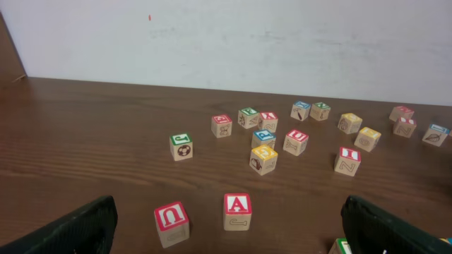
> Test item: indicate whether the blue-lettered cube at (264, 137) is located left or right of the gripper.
right
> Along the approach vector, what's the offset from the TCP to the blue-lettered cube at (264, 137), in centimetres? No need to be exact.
26 centimetres
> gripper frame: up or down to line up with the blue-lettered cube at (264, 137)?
down
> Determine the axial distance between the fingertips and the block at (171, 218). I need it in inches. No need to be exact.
4 inches
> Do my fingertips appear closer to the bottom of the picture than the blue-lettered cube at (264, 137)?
yes
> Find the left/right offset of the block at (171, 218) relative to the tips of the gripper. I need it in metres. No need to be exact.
left: 0.06 metres
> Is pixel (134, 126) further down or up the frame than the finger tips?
up
